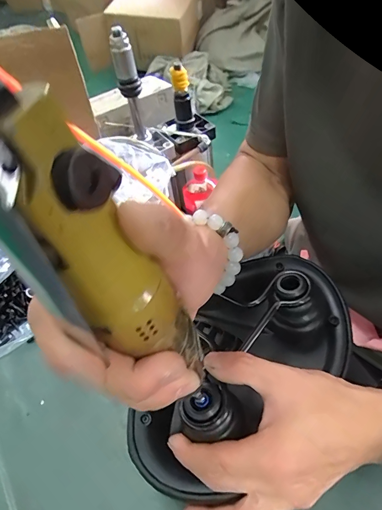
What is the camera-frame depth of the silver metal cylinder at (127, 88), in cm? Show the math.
Opposite edges: (115, 25), (143, 140)
True size parallel to the image plane ≈ 26.1 cm
Size in pixels = √((143 − 115)² + (140 − 25)²) = 118 px
Focal length ≈ 360 px
Distance = focal length × true size / size in pixels = 360 × 26.1 / 118 = 79.6 cm
